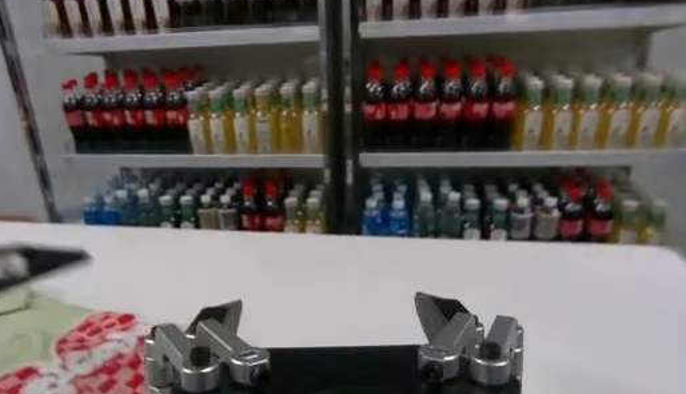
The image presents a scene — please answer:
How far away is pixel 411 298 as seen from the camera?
0.488 meters

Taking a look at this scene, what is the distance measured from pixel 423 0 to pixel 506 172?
626 millimetres

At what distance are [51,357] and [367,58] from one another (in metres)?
1.289

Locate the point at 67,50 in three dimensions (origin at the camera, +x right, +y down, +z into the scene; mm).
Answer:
(-858, -456, 1338)

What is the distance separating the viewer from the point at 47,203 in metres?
1.414

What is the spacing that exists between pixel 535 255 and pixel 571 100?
2.736 ft

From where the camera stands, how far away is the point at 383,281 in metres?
0.521

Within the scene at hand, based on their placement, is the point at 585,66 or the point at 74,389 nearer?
the point at 74,389

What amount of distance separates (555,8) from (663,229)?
2.231ft

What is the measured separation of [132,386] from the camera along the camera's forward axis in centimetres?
35.9

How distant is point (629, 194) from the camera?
52.10 inches

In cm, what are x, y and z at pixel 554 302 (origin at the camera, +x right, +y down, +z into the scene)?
(22.3, 11.2, 47.6)

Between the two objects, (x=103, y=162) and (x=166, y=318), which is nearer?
(x=166, y=318)

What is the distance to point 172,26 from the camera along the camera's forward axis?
1.318 m

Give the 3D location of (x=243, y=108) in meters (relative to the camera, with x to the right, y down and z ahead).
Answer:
(-0.304, -0.267, 1.342)

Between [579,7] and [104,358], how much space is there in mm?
1331

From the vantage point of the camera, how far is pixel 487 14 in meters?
1.217

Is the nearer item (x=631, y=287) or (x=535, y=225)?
(x=631, y=287)

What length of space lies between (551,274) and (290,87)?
98.9cm

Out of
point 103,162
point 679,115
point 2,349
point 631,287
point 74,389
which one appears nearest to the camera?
point 74,389

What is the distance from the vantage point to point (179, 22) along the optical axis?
1.314 meters

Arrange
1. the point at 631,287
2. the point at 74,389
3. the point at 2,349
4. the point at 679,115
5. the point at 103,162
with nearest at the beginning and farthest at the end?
1. the point at 74,389
2. the point at 2,349
3. the point at 631,287
4. the point at 679,115
5. the point at 103,162

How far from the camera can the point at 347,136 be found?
1.218 m
